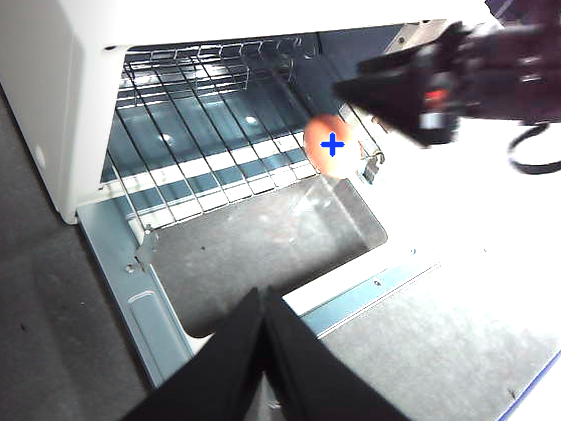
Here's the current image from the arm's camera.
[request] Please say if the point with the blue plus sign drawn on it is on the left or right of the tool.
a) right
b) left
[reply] a)
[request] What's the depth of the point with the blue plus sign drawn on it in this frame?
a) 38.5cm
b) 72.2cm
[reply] a)
